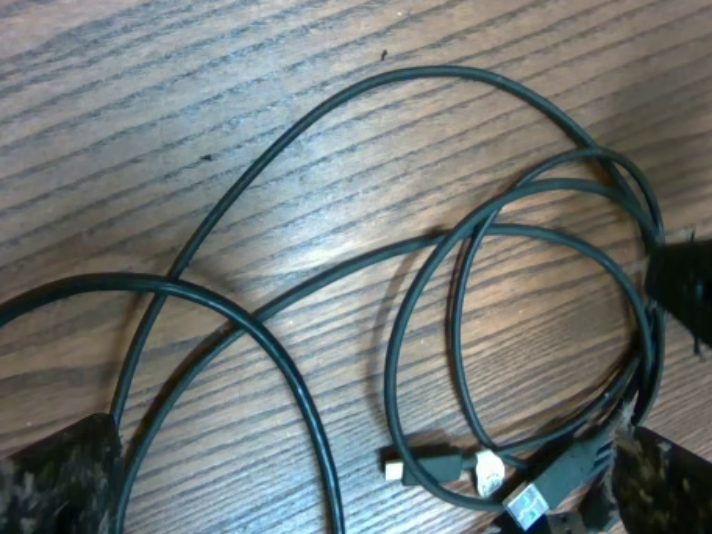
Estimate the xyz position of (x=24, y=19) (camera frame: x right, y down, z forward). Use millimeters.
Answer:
(-88, -66, 137)

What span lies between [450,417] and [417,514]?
0.037 m

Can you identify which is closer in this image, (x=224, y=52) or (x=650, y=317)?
(x=224, y=52)

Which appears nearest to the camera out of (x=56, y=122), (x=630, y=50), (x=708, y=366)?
(x=56, y=122)

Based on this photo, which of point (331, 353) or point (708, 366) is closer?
point (331, 353)

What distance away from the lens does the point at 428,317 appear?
17.7 centimetres

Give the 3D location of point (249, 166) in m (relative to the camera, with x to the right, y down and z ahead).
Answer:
(-0.032, -0.031, 0.156)

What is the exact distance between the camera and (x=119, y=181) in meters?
0.147

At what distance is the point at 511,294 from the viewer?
0.186 metres

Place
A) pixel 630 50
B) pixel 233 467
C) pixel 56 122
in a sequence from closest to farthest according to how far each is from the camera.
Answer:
1. pixel 56 122
2. pixel 233 467
3. pixel 630 50

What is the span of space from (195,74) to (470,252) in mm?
103

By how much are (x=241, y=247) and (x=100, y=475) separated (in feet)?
0.267

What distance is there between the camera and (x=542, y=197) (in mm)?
186

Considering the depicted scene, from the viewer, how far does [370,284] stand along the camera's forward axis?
0.170 metres

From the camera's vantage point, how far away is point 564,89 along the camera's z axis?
0.605ft

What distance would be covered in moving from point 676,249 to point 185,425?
0.151 m

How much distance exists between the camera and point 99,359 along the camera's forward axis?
0.149m

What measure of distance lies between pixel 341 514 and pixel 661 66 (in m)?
0.208

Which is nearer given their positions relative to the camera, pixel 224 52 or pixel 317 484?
pixel 224 52

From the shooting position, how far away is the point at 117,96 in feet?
0.476

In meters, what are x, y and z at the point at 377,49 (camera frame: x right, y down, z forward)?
(0.007, -0.070, 0.164)

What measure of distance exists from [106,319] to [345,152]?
0.088m

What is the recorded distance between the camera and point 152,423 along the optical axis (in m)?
0.154
